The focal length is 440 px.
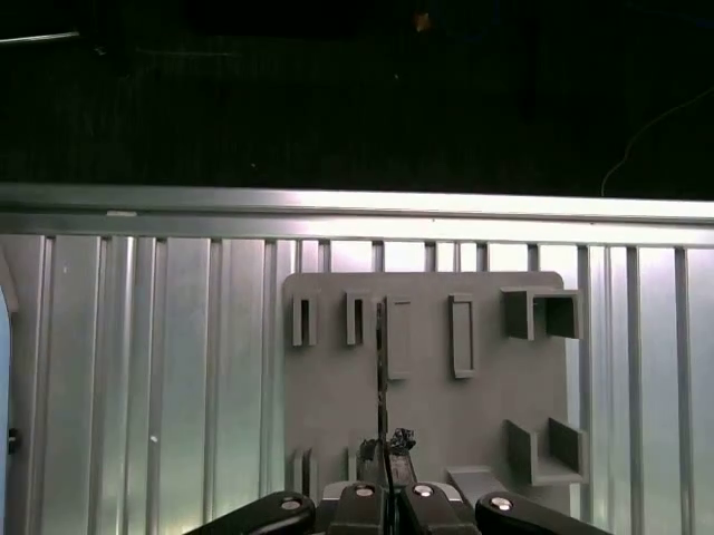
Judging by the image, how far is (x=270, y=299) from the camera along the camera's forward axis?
1.056ft

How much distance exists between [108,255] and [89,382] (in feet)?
0.301

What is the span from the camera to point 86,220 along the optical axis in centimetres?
31.7

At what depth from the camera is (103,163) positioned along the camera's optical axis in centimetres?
110.1

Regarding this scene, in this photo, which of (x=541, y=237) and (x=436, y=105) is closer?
(x=541, y=237)

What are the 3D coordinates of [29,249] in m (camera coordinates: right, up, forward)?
(-0.233, 0.018, 0.313)

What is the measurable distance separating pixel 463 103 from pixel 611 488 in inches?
40.61

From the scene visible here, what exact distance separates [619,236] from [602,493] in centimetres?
19.6

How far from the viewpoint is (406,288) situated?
322mm

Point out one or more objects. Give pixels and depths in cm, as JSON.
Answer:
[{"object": "grey fixture plate", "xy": [424, 412], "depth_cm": 31.8}]

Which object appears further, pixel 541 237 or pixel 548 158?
pixel 548 158

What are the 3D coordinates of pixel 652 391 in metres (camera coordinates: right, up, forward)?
(0.228, -0.091, 0.336)

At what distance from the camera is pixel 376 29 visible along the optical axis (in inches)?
45.71

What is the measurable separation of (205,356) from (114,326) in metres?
0.069

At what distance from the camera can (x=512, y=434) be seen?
0.311m

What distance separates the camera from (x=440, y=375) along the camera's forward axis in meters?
0.320

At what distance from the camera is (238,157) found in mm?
1115

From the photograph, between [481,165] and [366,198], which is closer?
[366,198]
